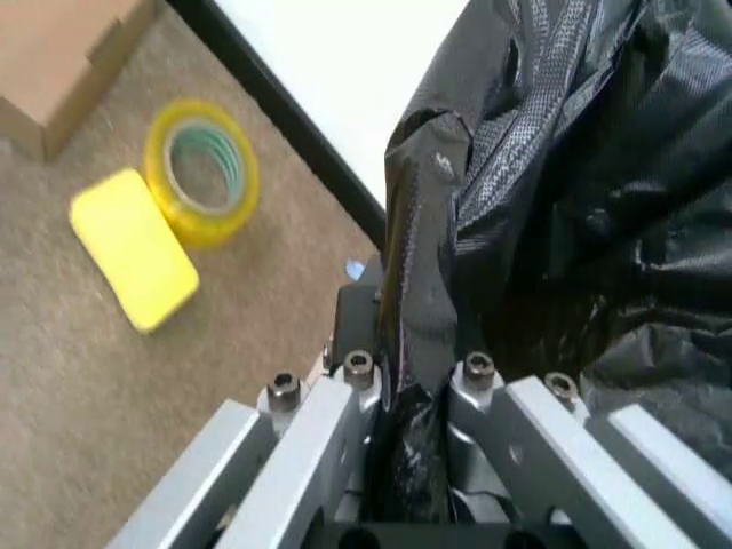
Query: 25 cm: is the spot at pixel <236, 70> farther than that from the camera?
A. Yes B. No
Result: A
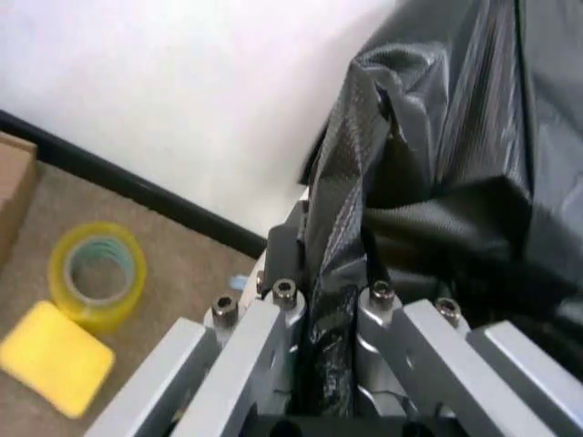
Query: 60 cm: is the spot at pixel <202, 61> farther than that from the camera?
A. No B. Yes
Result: A
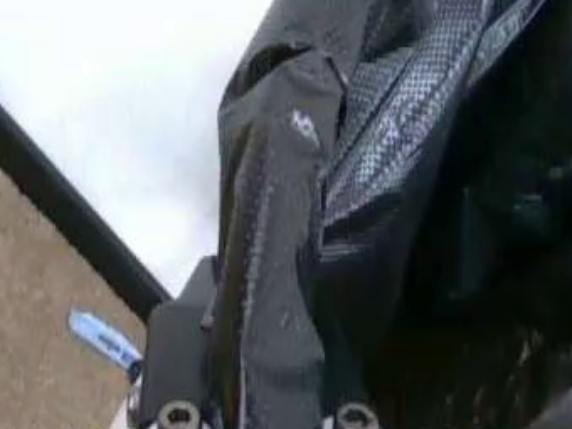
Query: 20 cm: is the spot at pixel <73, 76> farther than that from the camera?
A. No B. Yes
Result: B
